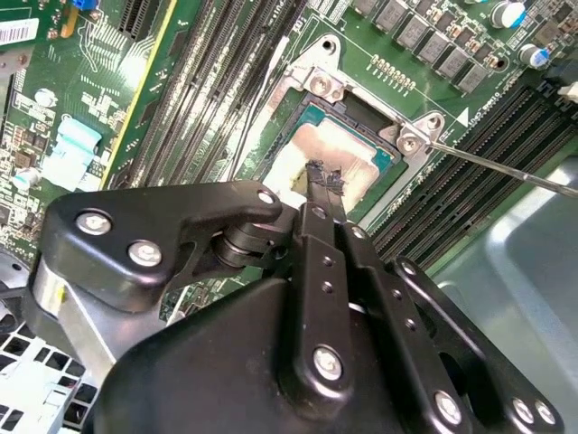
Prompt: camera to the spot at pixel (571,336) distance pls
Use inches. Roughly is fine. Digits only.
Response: 5

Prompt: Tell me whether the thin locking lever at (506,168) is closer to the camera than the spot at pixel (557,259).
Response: yep

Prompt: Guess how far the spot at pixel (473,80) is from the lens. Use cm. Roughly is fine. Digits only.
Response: 14

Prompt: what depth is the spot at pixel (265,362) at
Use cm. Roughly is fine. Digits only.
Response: 6

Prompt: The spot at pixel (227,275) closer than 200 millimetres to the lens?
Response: yep

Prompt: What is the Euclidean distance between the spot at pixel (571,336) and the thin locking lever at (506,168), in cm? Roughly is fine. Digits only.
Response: 7

